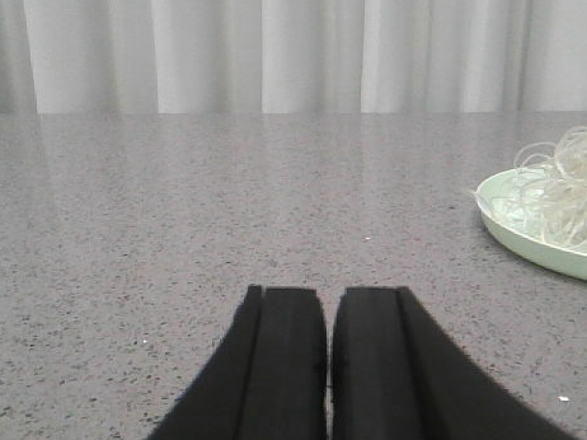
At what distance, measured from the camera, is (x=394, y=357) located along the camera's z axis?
9.5cm

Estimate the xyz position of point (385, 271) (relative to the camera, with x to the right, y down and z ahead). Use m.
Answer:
(0.055, 0.031, 0.371)

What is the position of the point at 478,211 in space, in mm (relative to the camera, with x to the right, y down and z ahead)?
(137, -6, 455)

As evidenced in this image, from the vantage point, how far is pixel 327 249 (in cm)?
40.2

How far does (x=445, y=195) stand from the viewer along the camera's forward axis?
491mm

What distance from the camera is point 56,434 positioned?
25.5cm

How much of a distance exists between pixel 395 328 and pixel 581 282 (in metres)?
0.289

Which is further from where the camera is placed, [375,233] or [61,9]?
[61,9]

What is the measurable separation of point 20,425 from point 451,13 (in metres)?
0.670

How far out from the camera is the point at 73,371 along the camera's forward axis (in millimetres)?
292

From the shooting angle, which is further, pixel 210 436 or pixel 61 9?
pixel 61 9

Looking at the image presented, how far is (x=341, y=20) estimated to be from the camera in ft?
2.493

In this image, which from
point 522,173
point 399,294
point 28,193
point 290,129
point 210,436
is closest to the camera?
point 210,436

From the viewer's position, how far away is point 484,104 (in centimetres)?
77.4

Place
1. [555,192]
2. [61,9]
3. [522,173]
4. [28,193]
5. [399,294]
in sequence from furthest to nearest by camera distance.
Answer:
[61,9]
[28,193]
[522,173]
[555,192]
[399,294]

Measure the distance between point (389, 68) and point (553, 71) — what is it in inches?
8.16

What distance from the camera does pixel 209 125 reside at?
736mm

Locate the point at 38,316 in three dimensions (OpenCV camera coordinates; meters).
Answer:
(-0.132, 0.049, 0.339)

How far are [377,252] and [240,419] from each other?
32.1 cm

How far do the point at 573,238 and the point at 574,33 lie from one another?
46.9cm

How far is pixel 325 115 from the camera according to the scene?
77.3cm

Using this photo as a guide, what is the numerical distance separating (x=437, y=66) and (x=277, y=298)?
0.742 m
